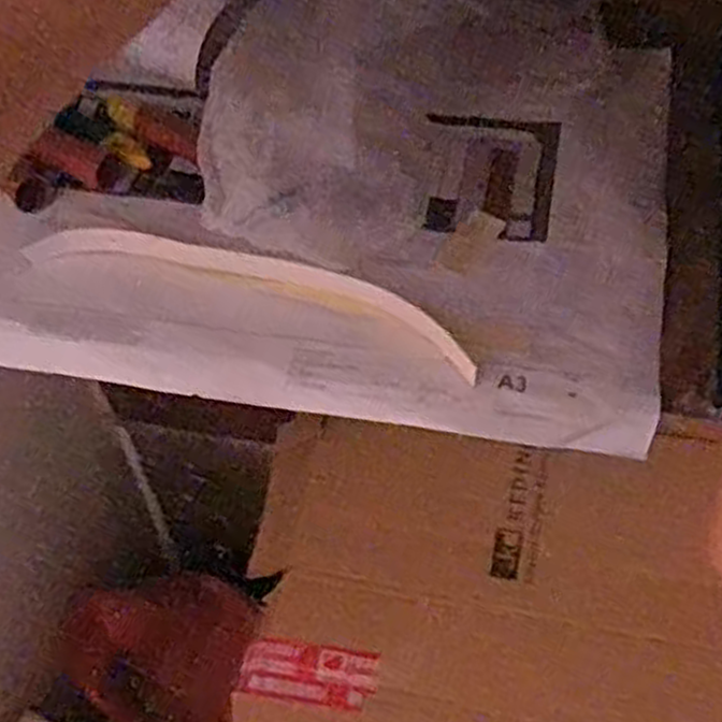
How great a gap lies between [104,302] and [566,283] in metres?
0.26

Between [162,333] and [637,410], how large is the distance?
265 millimetres

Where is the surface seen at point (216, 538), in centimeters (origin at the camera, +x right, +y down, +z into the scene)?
(-25.8, 31.8, 152.0)

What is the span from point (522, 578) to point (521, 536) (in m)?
0.05

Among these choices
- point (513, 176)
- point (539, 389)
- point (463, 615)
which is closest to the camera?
point (539, 389)

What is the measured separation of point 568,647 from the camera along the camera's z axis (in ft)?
3.19

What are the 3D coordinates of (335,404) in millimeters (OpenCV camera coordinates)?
(-14, 24, 467)

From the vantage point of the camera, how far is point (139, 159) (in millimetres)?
554

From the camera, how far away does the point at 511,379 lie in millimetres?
450

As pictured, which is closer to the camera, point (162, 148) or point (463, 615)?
point (162, 148)

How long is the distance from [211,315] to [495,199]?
0.19 m

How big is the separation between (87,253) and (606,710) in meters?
0.76

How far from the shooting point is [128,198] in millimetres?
549

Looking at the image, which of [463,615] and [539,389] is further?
[463,615]

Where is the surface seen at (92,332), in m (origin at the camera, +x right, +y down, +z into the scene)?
(-0.152, -0.016, 0.487)

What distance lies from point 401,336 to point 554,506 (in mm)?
637

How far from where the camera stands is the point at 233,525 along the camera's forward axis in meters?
1.53

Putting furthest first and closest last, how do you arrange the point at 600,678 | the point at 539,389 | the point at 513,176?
1. the point at 600,678
2. the point at 513,176
3. the point at 539,389

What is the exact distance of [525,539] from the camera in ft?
3.41

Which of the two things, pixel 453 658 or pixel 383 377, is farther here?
pixel 453 658

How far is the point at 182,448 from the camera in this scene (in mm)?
1496

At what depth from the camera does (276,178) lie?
1.432 feet

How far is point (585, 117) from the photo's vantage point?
54.1 cm
